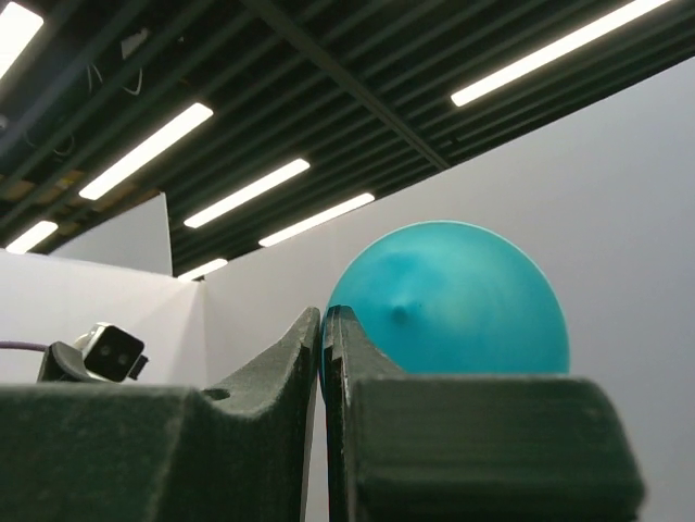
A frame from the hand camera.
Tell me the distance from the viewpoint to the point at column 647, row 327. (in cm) 53.8 cm.
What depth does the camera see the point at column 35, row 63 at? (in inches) 73.4 in.
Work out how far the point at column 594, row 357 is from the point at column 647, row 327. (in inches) 2.9 in.
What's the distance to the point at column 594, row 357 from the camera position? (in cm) 56.7 cm.
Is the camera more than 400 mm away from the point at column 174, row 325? Yes.
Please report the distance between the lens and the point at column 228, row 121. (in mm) 2298 mm.
